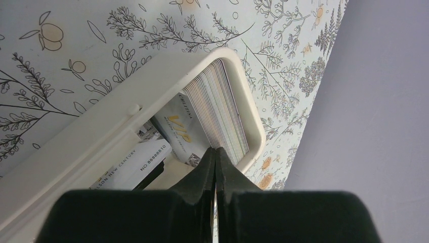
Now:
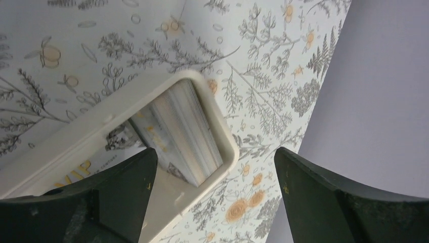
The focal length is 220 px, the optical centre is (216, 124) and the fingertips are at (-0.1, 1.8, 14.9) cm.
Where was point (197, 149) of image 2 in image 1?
[226, 137]
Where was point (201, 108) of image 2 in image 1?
[231, 92]
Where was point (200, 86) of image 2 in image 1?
[233, 67]
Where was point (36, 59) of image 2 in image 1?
[34, 40]
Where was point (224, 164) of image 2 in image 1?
[250, 151]
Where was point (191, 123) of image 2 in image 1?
[222, 109]
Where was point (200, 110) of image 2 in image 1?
[231, 94]
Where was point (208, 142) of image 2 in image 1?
[237, 129]
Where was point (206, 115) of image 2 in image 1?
[235, 99]
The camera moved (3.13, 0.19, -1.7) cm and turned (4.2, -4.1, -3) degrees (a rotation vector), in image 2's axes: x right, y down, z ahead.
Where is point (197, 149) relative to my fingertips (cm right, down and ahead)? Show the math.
Same point in image 1: (226, 137)
Lens distortion: small
Corrected for the turn = (226, 137) rotated by (-4.2, 4.1, 3) degrees = (241, 154)
Disparity in x = 241 - 197 = 44 px
Pixels from centre = 241 - 216 = 25 px
Depth = (focal length · move right - pixels from centre · move ahead) / disparity = (220 · 3.13 - 25 · (-1.7)) / 44 = (688.6 - (-42.5)) / 44 = 731.1 / 44 = 16.6 cm
Right of the camera = (x - centre x) · depth / focal length = (197 - 216) · 16.6 / 220 = -1.4 cm
Down from the camera = (y - centre y) · depth / focal length = (149 - 124) · 16.6 / 220 = 1.9 cm
From the fingertips = (right, down, depth) - fingertips = (-1.4, 1.9, 16.6) - (-0.1, 1.8, 14.9) = (-1.3, 0.1, 1.7) cm
Between the fingers? maybe
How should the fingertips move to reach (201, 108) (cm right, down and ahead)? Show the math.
Same point in image 1: (231, 92)
Lens distortion: small
Corrected for the turn = (231, 92) rotated by (-4.2, 4.1, 3) degrees = (248, 109)
Disparity in x = 248 - 201 = 47 px
Pixels from centre = 248 - 216 = 32 px
Depth = (focal length · move right - pixels from centre · move ahead) / disparity = (220 · 3.13 - 32 · (-1.7)) / 47 = (688.6 - (-54.4)) / 47 = 743 / 47 = 15.8 cm
Right of the camera = (x - centre x) · depth / focal length = (201 - 216) · 15.8 / 220 = -1.1 cm
Down from the camera = (y - centre y) · depth / focal length = (108 - 124) · 15.8 / 220 = -1.1 cm
From the fingertips = (right, down, depth) - fingertips = (-1.1, -1.1, 15.8) - (-0.1, 1.8, 14.9) = (-1.0, -2.9, 0.9) cm
Between the fingers? no
